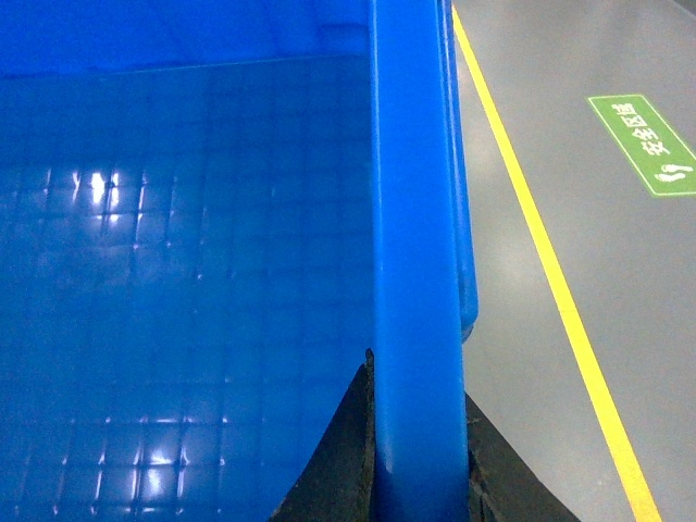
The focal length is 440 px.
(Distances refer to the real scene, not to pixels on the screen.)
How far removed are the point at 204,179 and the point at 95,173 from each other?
76 mm

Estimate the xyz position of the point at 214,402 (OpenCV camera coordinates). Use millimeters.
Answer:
(-75, 72, 237)

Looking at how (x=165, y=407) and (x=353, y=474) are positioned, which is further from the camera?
(x=165, y=407)

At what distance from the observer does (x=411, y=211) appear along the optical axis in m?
0.084

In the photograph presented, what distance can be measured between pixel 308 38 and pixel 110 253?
0.595 ft

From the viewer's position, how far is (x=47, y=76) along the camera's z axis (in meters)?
0.297

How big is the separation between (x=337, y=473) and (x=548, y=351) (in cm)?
131.6

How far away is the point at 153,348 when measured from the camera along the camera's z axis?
249 mm

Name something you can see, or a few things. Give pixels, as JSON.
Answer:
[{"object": "green floor sign", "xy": [651, 145]}]

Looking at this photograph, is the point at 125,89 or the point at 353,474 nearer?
the point at 353,474

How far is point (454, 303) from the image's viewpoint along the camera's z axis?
7.9 cm

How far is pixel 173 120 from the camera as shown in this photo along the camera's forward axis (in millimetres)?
288

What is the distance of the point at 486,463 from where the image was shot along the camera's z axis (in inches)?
2.65

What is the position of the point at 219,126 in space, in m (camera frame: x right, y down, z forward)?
(-0.088, -0.094, 0.283)

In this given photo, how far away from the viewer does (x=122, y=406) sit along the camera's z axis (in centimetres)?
24.2

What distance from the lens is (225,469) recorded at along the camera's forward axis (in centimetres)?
22.8

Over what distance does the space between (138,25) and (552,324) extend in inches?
50.78

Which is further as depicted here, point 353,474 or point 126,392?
point 126,392
